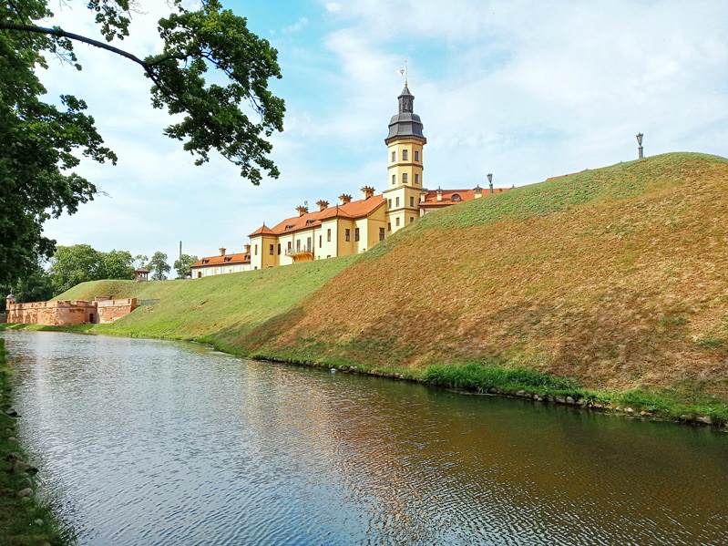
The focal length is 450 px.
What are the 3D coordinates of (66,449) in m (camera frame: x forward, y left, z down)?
(9.91, 6.56, 3.90)

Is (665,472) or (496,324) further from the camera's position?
(496,324)

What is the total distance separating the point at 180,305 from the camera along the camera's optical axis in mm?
64779

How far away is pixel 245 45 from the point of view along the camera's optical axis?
925cm

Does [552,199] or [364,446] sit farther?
[552,199]

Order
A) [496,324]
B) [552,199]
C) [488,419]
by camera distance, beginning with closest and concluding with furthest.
[488,419]
[496,324]
[552,199]

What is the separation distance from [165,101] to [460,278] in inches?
948

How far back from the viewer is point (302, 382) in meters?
20.1

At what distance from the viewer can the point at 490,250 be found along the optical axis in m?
33.7

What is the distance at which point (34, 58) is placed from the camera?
43.9 feet

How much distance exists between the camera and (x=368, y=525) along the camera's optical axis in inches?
260

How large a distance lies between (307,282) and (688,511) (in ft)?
152

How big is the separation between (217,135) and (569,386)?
1418 centimetres

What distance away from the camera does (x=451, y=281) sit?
31290 millimetres

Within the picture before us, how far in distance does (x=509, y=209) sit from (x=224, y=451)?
35.5 m

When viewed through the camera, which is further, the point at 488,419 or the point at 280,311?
the point at 280,311

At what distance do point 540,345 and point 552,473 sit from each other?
11384mm

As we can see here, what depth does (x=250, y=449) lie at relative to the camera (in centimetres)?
1020

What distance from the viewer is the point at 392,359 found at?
23826 mm

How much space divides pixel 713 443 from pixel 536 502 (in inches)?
254

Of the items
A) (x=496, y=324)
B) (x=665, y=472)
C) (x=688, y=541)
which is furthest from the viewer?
(x=496, y=324)

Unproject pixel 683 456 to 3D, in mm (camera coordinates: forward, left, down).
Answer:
(9742, -6953, 3982)

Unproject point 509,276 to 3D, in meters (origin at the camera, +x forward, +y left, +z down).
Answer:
(28.21, -9.17, 0.23)
